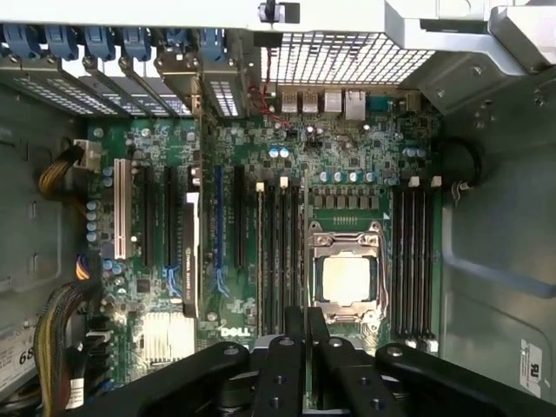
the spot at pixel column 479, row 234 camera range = 27cm
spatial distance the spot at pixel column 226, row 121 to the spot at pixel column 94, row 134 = 12cm
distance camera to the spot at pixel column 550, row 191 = 19cm
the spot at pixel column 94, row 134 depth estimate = 30cm
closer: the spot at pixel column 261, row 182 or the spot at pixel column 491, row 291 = The spot at pixel column 491, row 291
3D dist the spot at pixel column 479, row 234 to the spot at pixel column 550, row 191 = 8cm
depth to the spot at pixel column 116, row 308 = 31cm
